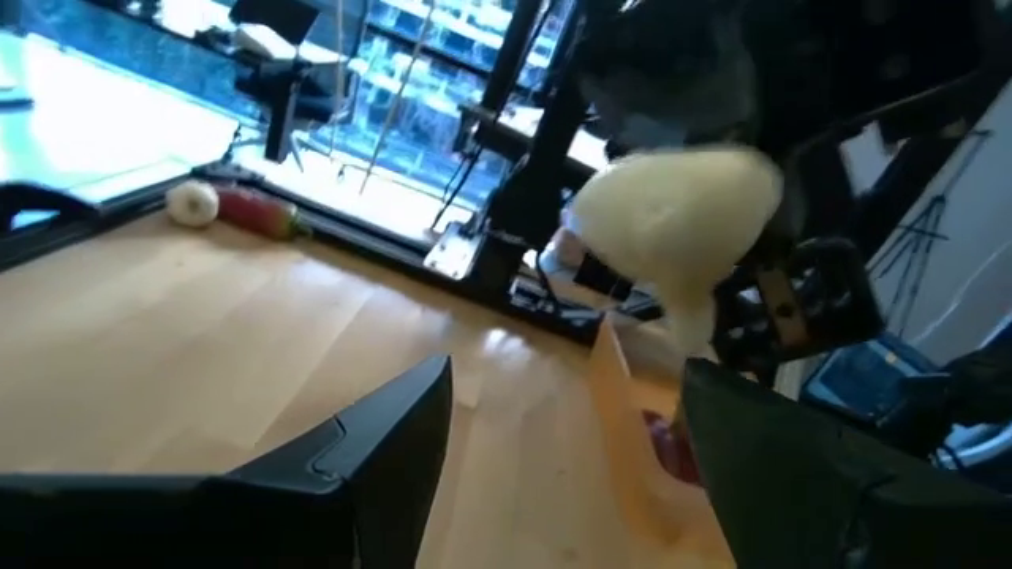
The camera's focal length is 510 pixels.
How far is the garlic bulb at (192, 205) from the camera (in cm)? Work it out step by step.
Physical size ≈ 4.7 cm
Opposite edges: (192, 180), (192, 226)
Size in the image = 226 − 180 = 46 px
Depth = focal length × physical size ÷ size in the image = 510 × 4.7 ÷ 46 = 52.1 cm
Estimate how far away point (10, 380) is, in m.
0.32
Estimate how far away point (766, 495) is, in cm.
6.8
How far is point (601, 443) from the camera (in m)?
0.49
